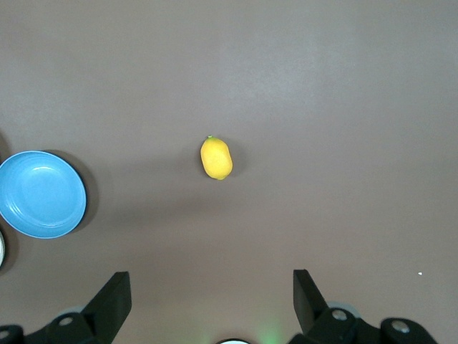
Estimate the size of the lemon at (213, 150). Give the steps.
Actual span ≈ 9.4 cm
Opposite edges: (209, 135), (222, 179)
Span in pixels = √((222 - 209)² + (179 - 135)²) = 46 px
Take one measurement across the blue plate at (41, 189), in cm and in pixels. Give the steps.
Actual span ≈ 19.6 cm
Opposite edges: (43, 152), (43, 238)
Span in pixels = 238 - 152 = 86 px
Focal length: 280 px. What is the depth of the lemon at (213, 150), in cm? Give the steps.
Distance = focal length · actual span / span in pixels = 280 · 9.4 / 46 = 57.2 cm
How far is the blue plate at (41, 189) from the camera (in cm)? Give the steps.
Distance = focal length · actual span / span in pixels = 280 · 19.6 / 86 = 63.8 cm
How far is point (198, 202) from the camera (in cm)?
62.7
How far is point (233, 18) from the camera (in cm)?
54.7
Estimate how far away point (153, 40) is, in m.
0.555
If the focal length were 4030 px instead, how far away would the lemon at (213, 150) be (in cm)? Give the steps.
Distance = focal length · actual span / span in pixels = 4030 · 9.4 / 46 = 823.5 cm
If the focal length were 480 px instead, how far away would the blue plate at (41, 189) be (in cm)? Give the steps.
Distance = focal length · actual span / span in pixels = 480 · 19.6 / 86 = 109.4 cm
